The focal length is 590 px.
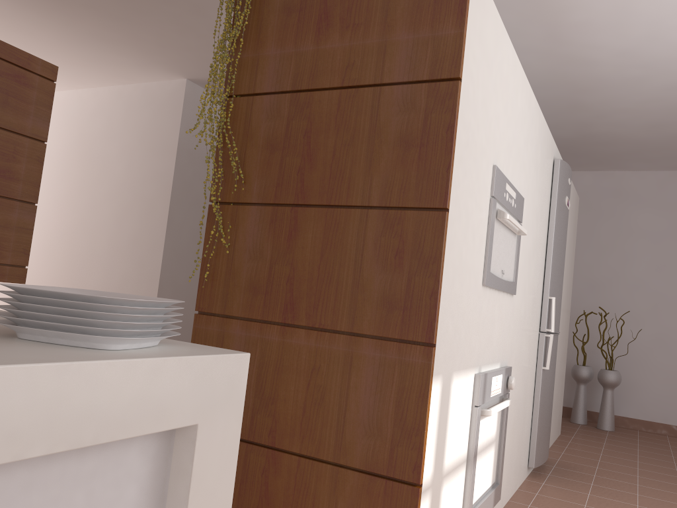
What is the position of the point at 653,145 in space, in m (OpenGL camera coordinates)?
(2.67, 0.92, -4.97)

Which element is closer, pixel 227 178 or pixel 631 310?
pixel 227 178

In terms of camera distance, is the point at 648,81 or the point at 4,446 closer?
the point at 4,446

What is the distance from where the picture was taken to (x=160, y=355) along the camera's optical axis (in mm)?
792

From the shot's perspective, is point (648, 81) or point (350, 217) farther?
point (648, 81)

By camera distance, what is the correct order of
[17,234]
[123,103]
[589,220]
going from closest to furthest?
[17,234]
[123,103]
[589,220]

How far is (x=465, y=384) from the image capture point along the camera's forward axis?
6.72ft

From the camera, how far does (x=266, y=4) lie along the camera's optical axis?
214 cm

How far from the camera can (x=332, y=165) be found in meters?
1.93

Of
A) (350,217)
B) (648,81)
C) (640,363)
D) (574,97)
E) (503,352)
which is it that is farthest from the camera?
(640,363)

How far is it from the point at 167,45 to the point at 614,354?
4853 mm

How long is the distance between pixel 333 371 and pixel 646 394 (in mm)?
4822

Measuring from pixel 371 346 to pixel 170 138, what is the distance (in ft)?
11.1

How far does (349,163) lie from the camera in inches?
74.8

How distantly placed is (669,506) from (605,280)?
302 cm

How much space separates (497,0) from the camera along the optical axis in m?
2.98

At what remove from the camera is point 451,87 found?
177cm

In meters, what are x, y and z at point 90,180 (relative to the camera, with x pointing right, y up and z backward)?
(-2.11, 0.62, -4.99)

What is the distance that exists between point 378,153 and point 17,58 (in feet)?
7.29

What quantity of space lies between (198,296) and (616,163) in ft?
15.9

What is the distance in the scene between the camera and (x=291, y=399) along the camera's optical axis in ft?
6.21

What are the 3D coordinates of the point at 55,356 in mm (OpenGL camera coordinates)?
(-326, -118, -674)

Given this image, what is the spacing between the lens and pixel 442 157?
5.77ft
